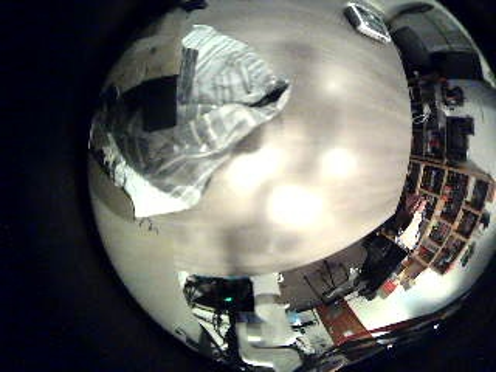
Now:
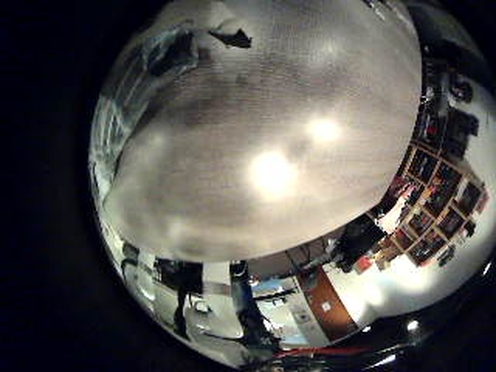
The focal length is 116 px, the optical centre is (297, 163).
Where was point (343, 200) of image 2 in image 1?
[369, 210]
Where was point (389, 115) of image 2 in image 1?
[389, 155]
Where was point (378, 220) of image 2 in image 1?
[399, 238]
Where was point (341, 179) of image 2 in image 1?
[367, 195]
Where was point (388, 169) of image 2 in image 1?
[395, 187]
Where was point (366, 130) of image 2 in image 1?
[377, 167]
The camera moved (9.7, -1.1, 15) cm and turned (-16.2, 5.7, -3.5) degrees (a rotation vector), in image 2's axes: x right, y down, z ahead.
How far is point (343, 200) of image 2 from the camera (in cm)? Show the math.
Same point in image 1: (369, 210)
Lens distortion: too large to triangulate
Depth by eye ≈ 22.0 cm
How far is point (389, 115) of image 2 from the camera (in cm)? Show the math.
Same point in image 1: (389, 155)
Lens distortion: too large to triangulate
Depth by eye ≈ 16.4 cm
